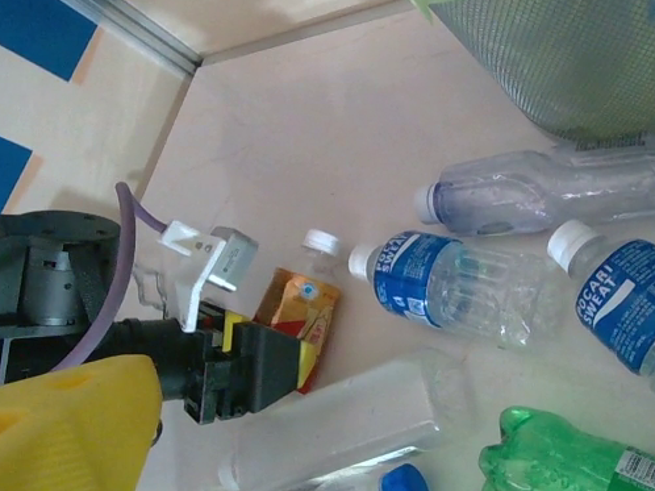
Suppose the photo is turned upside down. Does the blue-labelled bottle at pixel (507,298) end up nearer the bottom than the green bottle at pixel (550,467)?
yes
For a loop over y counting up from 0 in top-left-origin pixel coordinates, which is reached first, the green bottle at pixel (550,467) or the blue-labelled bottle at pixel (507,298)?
the blue-labelled bottle
